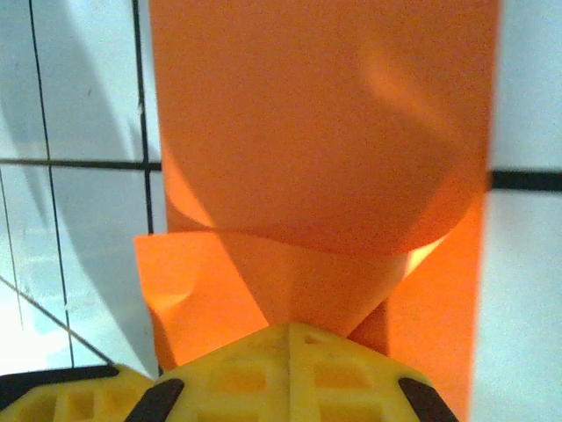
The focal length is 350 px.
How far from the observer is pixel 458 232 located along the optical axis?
65 mm

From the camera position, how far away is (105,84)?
14.1 cm

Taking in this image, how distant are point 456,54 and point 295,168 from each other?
0.040m

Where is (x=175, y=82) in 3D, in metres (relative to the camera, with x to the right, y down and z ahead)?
(-0.034, -0.042, 0.111)

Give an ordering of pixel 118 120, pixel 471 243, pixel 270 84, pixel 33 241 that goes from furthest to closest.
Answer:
pixel 33 241 → pixel 118 120 → pixel 270 84 → pixel 471 243

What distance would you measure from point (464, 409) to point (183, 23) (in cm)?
12.4

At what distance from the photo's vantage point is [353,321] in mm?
80

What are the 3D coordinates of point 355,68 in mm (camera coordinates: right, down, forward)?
(16, -31, 73)

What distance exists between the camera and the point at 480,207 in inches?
2.47

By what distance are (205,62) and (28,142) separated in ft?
0.556

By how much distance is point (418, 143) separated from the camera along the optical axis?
0.067m

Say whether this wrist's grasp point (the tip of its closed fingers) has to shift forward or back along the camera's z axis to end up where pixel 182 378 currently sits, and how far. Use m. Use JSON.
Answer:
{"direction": "back", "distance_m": 0.028}

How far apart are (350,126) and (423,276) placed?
0.035 meters

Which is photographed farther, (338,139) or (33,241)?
(33,241)

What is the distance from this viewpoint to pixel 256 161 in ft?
0.302

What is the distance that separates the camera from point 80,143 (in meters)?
0.163

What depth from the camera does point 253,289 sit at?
97 millimetres

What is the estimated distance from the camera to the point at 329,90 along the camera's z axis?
77 mm

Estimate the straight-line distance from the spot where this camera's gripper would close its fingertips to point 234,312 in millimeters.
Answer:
20

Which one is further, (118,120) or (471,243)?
(118,120)

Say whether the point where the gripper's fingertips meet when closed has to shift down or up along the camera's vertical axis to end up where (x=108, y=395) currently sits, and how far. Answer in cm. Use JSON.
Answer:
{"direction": "down", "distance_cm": 2.8}

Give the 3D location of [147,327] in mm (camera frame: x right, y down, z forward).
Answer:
(-56, 48, 146)

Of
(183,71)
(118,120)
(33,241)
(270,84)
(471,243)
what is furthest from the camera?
(33,241)

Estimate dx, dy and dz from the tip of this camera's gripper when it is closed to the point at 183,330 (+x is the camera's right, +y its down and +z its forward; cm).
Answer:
(-3.4, 0.4, 2.2)

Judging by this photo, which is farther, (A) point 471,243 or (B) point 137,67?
(B) point 137,67
